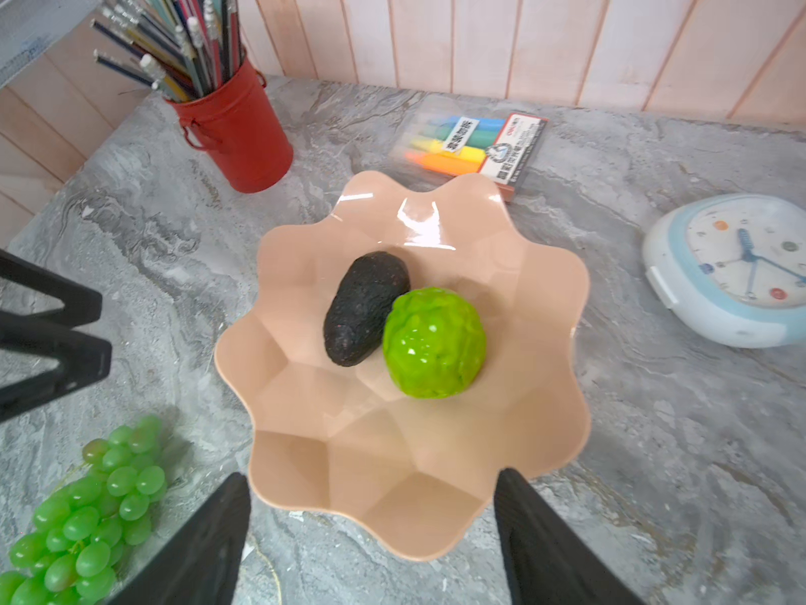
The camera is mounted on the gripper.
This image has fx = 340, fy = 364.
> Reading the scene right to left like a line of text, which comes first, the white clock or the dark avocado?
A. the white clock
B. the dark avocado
A
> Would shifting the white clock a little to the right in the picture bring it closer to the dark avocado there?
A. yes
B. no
B
